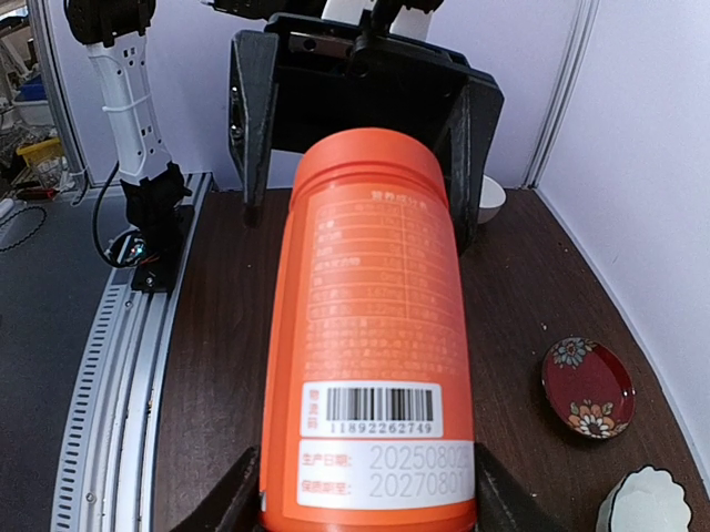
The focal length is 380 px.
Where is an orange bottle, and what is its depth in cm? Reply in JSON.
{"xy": [368, 412], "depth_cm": 6.5}
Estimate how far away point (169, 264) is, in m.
0.520
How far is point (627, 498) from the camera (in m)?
0.314
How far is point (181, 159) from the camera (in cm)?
68.9
